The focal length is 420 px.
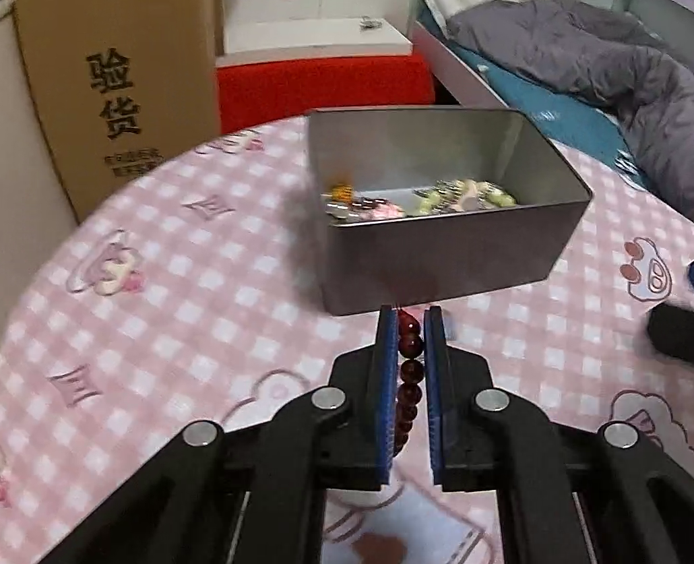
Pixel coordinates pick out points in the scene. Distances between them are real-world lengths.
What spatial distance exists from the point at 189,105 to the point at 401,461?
0.91 m

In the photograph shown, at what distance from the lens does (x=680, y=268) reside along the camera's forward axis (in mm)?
247

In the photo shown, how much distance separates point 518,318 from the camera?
22.2 centimetres

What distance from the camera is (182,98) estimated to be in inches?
32.41

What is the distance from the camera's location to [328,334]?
21.4 centimetres

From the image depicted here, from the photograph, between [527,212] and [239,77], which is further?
[239,77]

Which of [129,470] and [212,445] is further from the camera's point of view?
[129,470]

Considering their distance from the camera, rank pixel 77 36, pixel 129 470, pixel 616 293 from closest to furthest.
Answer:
1. pixel 129 470
2. pixel 616 293
3. pixel 77 36

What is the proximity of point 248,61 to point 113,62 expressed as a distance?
1.801ft

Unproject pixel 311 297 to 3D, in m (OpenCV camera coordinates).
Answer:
(-0.019, 0.009, 0.227)

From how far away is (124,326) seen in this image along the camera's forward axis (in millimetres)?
206

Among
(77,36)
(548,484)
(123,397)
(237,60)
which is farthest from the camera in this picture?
(237,60)

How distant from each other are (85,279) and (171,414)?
0.344 feet

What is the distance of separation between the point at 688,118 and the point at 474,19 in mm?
798

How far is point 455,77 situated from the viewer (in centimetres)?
121.2

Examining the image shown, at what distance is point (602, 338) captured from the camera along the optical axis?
212 millimetres

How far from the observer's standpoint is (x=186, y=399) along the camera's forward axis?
18.7cm

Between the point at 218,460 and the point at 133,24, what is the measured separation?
0.88m

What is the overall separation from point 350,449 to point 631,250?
280mm

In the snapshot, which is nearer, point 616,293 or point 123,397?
point 123,397

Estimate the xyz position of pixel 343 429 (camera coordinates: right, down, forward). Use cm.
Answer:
(-0.1, 3.0, 8.2)

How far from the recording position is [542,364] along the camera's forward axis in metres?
0.20

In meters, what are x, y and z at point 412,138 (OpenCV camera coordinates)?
(0.040, -0.089, 0.246)
